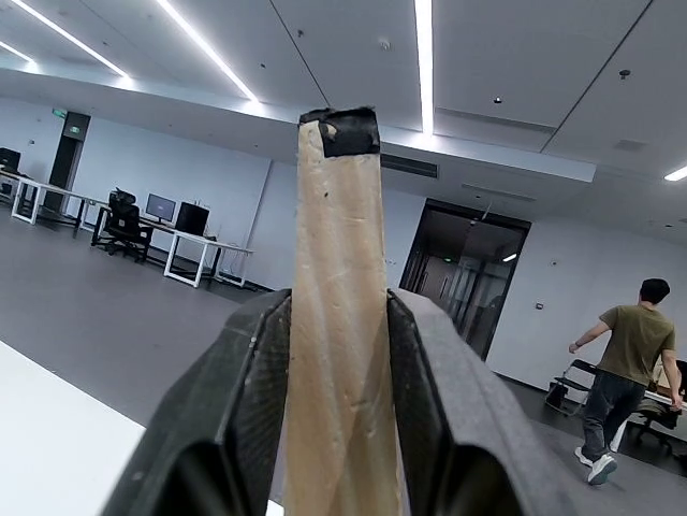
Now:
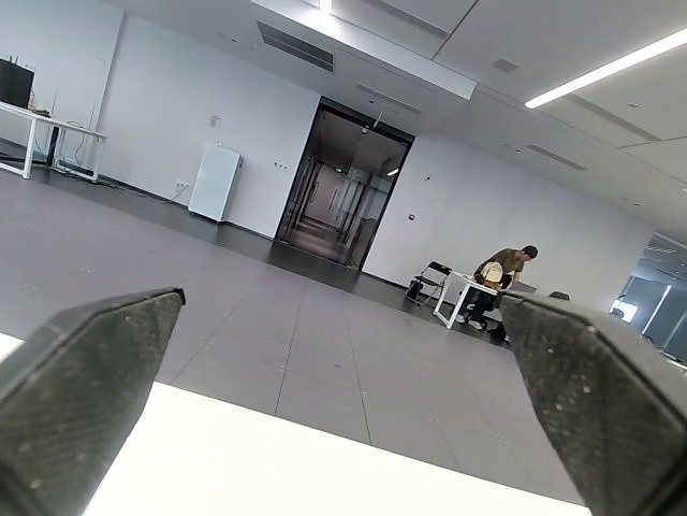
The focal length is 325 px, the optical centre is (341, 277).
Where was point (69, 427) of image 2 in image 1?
on the gripper
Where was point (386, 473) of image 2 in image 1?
out of view
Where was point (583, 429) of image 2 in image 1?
on the gripper
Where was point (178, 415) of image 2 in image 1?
out of view
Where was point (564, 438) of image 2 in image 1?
on the gripper
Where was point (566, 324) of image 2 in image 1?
on the gripper
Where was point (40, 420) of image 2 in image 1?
on the gripper
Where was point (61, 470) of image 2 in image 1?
on the gripper
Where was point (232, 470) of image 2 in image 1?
out of view
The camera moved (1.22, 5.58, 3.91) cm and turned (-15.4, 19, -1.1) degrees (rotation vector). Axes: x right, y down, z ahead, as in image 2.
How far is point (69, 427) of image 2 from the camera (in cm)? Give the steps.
In image 1: it moves with the camera, so can't triangulate
Estimated depth ≈ 5.4 cm
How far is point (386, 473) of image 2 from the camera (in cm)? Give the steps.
In image 1: out of view, so can't triangulate
Estimated depth ≈ 38.9 cm
